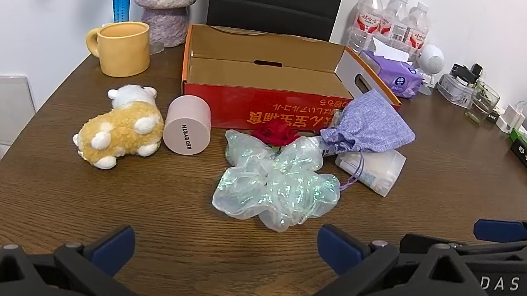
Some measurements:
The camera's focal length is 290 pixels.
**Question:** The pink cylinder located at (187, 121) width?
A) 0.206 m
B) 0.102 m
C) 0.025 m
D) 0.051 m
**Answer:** D

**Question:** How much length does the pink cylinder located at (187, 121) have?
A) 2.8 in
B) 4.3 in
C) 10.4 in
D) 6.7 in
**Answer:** A

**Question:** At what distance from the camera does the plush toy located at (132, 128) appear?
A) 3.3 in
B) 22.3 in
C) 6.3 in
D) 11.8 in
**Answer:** D

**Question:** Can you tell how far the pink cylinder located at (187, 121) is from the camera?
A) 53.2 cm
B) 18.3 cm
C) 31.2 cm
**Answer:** C

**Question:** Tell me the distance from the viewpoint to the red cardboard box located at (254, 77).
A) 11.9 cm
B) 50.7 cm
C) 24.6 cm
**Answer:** B

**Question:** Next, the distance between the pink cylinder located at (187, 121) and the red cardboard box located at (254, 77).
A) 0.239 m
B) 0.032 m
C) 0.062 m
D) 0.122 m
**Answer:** A

